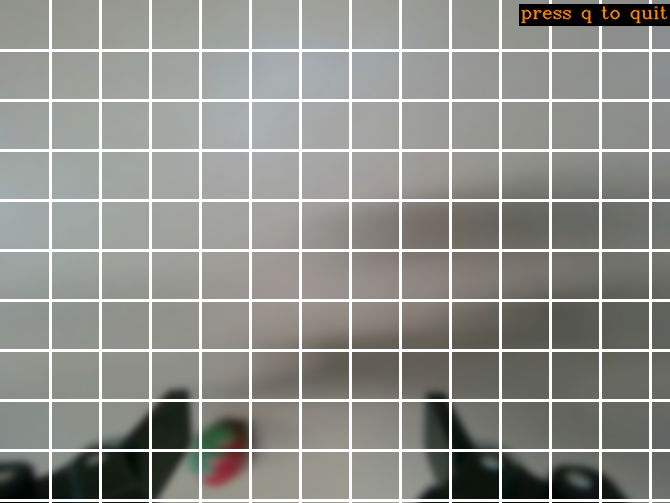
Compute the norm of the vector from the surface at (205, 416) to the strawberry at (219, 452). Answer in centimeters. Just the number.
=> 2.4
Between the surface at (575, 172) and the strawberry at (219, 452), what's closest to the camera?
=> surface at (575, 172)
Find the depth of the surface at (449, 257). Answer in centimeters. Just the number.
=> 20.1
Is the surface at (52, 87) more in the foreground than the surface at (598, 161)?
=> no
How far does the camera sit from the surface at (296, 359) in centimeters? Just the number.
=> 22.8
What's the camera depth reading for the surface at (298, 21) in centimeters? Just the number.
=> 18.9
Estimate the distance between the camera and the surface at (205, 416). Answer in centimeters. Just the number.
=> 24.5
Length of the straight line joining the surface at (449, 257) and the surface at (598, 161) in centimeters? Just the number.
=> 7.8
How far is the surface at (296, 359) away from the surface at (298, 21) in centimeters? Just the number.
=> 17.3
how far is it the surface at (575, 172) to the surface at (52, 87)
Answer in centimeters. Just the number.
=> 26.9
